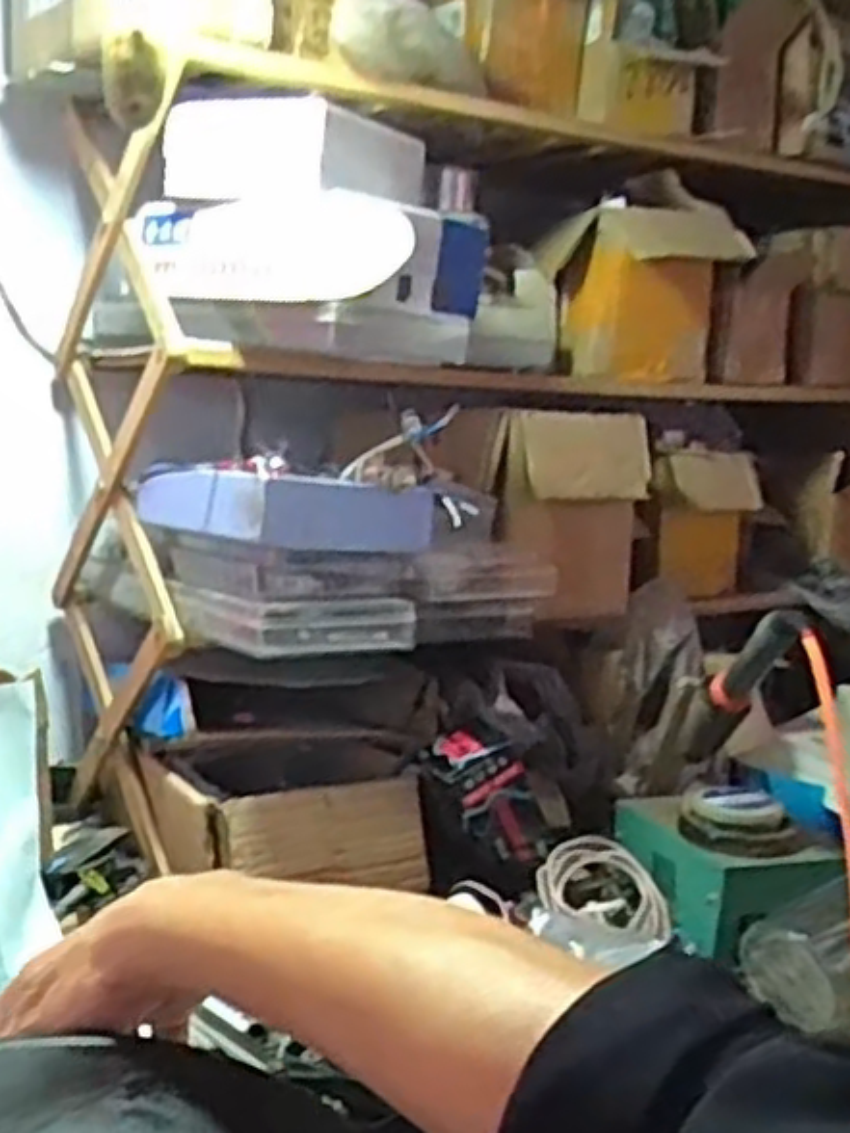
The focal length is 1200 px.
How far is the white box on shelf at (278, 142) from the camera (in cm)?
78.0
